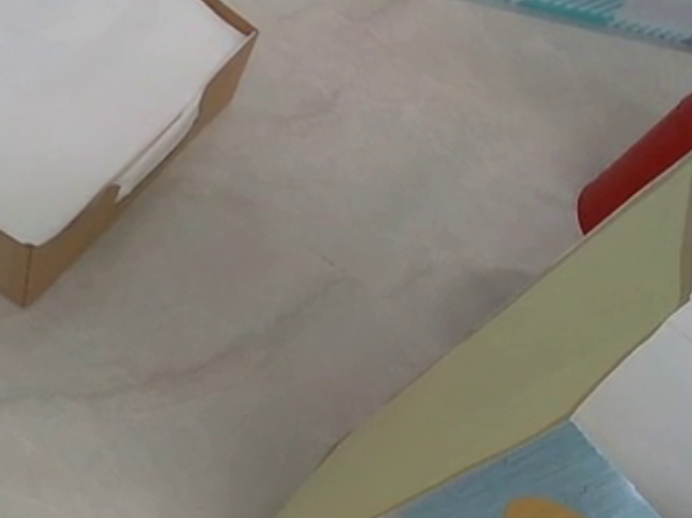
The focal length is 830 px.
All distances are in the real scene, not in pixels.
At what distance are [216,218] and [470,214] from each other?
0.588 feet

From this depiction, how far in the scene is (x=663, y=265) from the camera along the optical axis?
21.5 centimetres

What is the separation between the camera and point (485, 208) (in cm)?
58.1

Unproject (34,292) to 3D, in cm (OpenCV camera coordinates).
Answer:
(-15.9, 1.7, 41.1)

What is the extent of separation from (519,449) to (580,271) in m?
0.09

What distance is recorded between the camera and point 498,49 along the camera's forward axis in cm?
67.6

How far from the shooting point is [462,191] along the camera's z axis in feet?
1.91

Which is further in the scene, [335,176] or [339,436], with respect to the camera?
[335,176]

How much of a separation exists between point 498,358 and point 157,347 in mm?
224

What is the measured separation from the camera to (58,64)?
0.44 m

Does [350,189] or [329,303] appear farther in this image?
[350,189]

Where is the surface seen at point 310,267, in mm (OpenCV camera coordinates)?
(-22, 6, 498)

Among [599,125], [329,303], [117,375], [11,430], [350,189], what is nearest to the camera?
[11,430]

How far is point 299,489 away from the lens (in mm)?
381

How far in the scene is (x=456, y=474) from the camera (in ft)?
0.66

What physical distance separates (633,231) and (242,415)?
0.815 feet

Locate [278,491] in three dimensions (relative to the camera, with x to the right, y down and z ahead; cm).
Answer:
(-3.5, 11.9, 41.6)

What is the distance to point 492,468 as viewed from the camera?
7.44 inches

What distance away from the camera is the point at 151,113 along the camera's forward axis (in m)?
0.44

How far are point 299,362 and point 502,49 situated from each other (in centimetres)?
34.1

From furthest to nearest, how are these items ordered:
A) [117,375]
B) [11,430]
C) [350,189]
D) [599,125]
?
[599,125] → [350,189] → [117,375] → [11,430]

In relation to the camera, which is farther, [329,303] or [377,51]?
[377,51]

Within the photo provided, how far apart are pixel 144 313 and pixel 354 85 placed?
0.791 feet
